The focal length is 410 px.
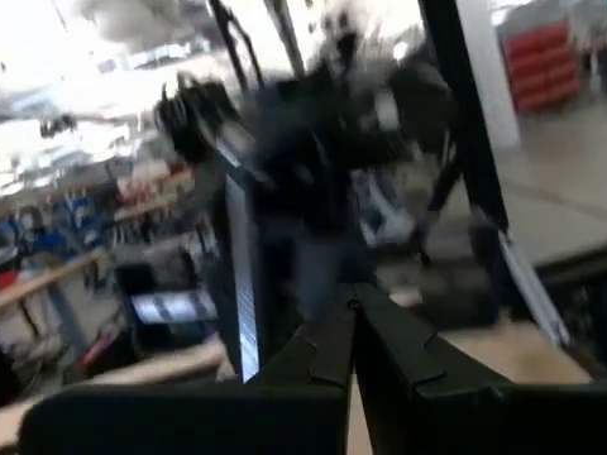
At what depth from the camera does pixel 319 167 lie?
0.193 m

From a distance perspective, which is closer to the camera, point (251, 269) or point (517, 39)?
point (251, 269)

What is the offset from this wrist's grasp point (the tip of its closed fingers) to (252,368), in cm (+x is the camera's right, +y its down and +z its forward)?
(-3.0, 2.4, 1.9)

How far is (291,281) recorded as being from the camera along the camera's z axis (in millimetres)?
186

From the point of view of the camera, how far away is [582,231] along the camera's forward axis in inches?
106.44

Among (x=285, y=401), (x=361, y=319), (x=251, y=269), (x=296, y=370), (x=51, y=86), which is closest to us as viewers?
(x=285, y=401)

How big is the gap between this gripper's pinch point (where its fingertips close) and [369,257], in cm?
6.2

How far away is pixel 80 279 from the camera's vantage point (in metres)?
3.769

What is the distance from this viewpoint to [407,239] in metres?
0.189

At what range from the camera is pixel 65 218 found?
4.657m

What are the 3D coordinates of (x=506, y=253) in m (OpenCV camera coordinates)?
(0.268, 0.034, 0.530)

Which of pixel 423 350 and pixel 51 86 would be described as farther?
pixel 51 86

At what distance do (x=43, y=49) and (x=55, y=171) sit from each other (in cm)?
125.9

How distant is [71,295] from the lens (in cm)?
364.7

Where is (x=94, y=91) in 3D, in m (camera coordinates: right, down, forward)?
(-2.362, -1.535, 4.700)

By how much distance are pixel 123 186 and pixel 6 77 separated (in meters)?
1.519

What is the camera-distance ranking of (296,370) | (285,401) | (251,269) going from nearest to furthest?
(285,401)
(296,370)
(251,269)

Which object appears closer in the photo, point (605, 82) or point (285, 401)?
point (285, 401)

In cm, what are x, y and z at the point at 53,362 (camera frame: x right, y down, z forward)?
(-209.6, 113.3, 348.1)

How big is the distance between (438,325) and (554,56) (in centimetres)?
571.2

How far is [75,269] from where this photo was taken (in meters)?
3.672

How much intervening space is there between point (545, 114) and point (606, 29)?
1.093 m

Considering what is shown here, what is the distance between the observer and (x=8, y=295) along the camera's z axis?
3.030 m

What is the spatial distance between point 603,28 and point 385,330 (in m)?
6.078

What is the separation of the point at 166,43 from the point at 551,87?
4.567 metres

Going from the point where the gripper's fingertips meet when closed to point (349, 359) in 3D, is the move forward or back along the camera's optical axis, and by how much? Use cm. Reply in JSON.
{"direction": "back", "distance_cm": 4.2}

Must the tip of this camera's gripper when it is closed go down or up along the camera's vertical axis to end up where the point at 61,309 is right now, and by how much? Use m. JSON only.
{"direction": "down", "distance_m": 0.680}
